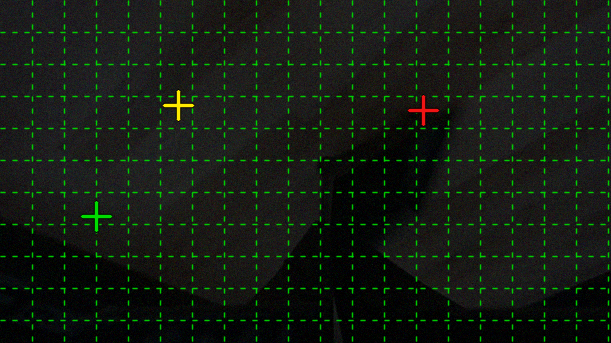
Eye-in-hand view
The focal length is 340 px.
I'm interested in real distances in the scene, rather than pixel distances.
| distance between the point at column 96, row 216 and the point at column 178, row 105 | 2.5 inches |
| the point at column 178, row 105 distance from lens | 4.3 inches |
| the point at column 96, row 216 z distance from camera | 5.3 inches |
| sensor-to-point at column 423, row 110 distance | 4.9 inches |
